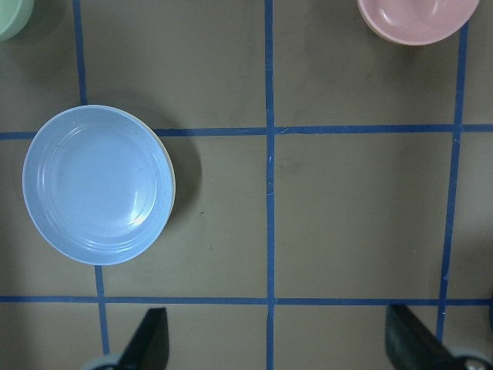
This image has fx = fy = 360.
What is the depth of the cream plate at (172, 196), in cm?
44.9
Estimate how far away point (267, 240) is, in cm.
49.0
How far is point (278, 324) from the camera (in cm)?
51.2
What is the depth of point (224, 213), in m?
0.487
